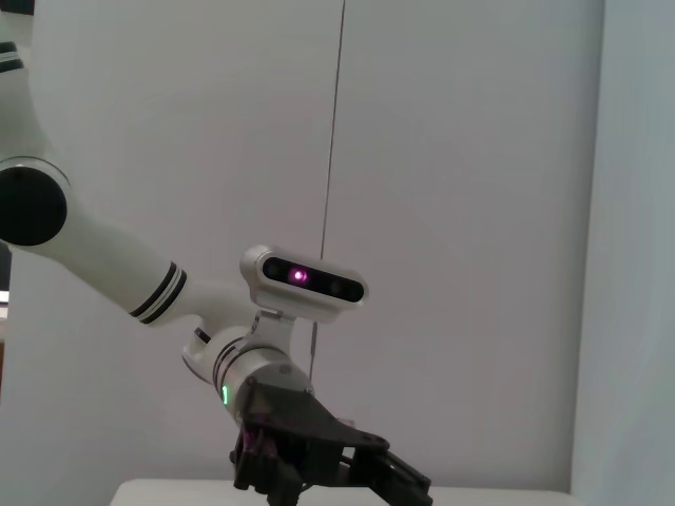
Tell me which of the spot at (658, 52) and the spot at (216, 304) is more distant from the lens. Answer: The spot at (658, 52).
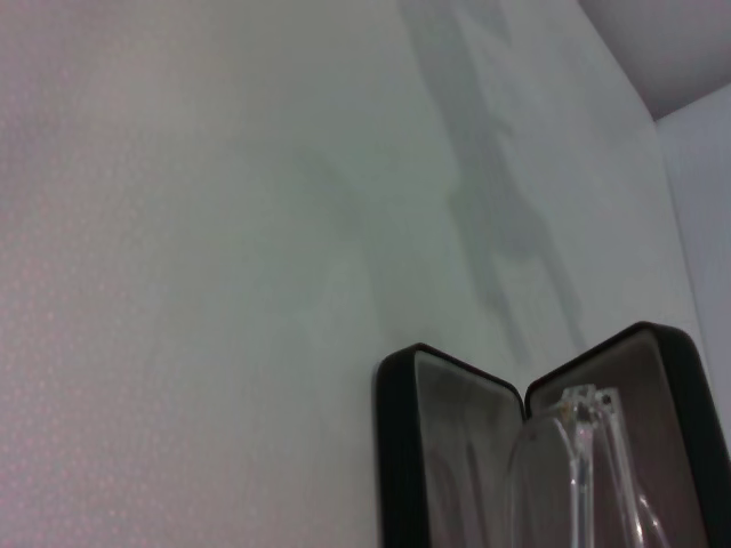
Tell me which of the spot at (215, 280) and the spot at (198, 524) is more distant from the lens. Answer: The spot at (215, 280).
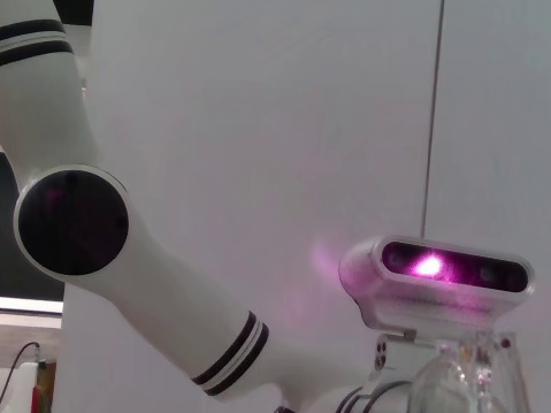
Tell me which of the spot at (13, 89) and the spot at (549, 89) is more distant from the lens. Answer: The spot at (549, 89).
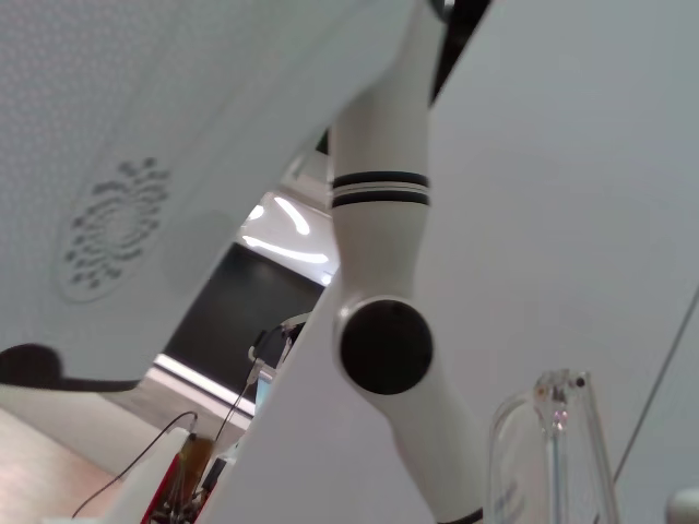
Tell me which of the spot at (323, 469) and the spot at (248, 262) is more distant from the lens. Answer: The spot at (248, 262).
